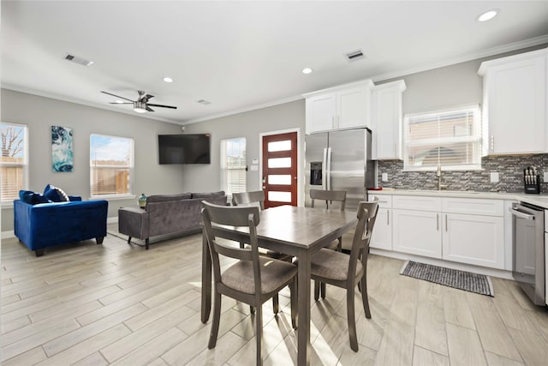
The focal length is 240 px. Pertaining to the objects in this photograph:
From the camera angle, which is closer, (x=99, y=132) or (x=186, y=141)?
(x=99, y=132)

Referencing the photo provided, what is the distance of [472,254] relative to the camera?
2758mm

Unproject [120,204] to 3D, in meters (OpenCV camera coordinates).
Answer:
(-3.73, 0.52, 5.75)

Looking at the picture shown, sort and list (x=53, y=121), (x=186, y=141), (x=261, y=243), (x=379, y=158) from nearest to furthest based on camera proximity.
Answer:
(x=261, y=243), (x=379, y=158), (x=53, y=121), (x=186, y=141)

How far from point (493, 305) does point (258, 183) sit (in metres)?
4.22

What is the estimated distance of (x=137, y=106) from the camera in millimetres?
4387

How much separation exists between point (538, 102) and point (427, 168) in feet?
4.14

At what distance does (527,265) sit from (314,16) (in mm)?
3133

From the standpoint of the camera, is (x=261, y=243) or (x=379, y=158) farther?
(x=379, y=158)

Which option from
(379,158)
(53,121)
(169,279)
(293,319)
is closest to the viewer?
(293,319)

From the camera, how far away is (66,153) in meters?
4.88

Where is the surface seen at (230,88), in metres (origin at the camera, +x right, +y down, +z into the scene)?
(-0.80, -1.75, 4.39)

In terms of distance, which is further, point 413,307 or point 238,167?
point 238,167

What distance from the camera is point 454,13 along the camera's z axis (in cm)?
234

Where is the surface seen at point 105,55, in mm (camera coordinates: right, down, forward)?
(-2254, -1709, 3176)

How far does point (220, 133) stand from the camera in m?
6.18

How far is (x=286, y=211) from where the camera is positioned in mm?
2439

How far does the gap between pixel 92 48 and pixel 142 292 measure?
3032 millimetres

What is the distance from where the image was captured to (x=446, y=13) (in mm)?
2346

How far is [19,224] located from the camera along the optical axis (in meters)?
3.70

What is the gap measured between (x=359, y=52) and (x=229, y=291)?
10.4ft

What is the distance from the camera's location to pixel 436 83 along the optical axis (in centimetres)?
339

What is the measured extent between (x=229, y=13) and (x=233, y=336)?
2.88m
